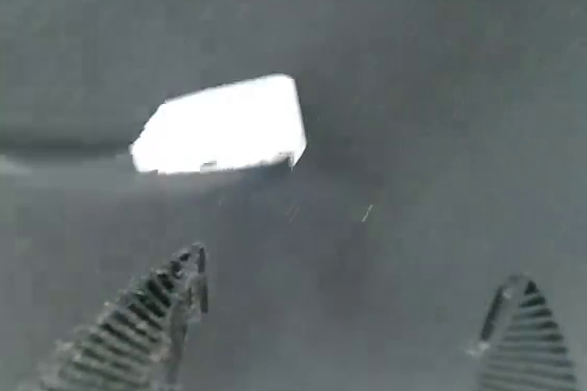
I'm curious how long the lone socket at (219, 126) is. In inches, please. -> 2.4
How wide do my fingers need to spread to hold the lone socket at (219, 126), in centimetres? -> 3.2
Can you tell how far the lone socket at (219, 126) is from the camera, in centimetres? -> 17.8
